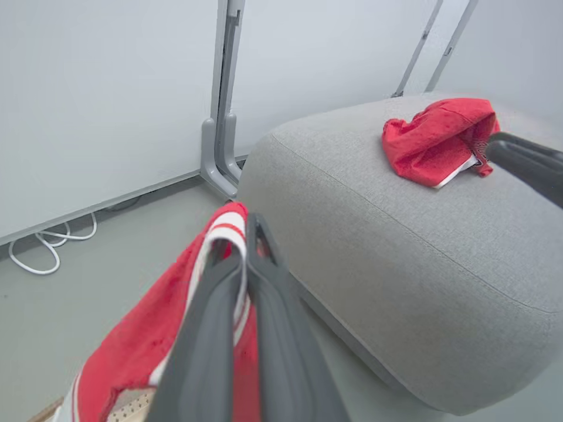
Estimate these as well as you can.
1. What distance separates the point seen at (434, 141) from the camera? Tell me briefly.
Maybe 440 millimetres.
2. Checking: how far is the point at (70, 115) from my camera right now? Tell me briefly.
Estimated at 508 millimetres.
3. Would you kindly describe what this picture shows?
A gripper holds a red and white cloth item near a rounded grey upholstered seat with another red cloth on top, with pale panels and a white cable on the floor behind.
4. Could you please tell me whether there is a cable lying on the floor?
Yes, there is.
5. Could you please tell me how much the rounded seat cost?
Sorry, the photo can't show its price.
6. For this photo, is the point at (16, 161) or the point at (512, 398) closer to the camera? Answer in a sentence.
That's the point at (16, 161).
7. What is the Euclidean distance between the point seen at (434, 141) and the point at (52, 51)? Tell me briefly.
Roughly 638 millimetres in a straight line.
